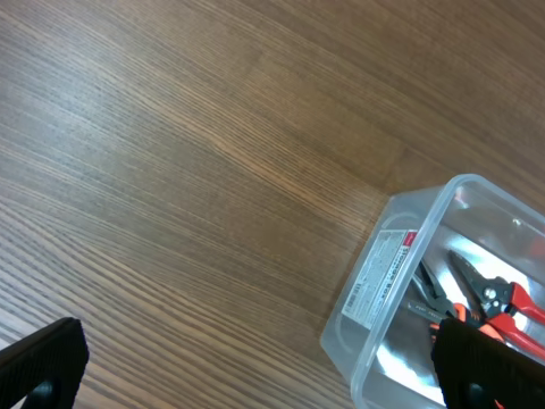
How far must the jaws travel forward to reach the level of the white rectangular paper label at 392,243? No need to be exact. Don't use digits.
eighteen centimetres

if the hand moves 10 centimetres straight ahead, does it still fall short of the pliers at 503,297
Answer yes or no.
yes

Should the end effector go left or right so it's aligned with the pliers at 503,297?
right

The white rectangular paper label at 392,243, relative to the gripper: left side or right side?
right

